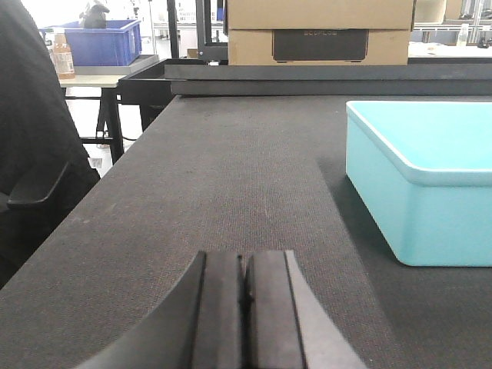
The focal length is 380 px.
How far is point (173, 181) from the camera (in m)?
0.528
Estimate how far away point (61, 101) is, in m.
0.992
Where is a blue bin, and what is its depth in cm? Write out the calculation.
Position in the image: (113, 45)
Edge pixels: (91, 28), (91, 65)
Span in the image = 65 - 28 = 37 px
Real span ≈ 14.3 cm
Distance = focal length × real span / span in the image = 380 × 14.3 / 37 = 146.9 cm
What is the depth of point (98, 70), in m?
1.559
